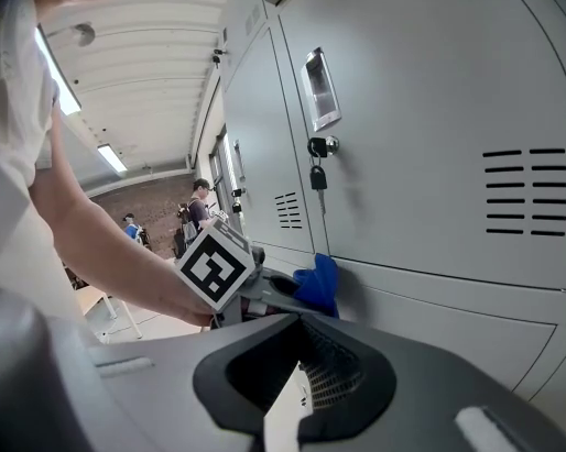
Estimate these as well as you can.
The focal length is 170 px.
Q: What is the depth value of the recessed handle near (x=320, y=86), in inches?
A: 6.3 inches
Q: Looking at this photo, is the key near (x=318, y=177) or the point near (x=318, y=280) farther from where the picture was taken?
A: The point near (x=318, y=280)
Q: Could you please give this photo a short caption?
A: Gripper beside grey metal lockers
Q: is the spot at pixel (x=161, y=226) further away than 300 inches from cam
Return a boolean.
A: False
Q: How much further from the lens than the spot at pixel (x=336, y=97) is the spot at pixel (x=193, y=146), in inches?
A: 128.7 inches
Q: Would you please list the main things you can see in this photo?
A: Lockers, keys, handles, gripper, marker, arm, people, ceiling lights
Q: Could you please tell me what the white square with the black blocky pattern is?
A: It is a fiducial marker, similar to an ArUco tag.
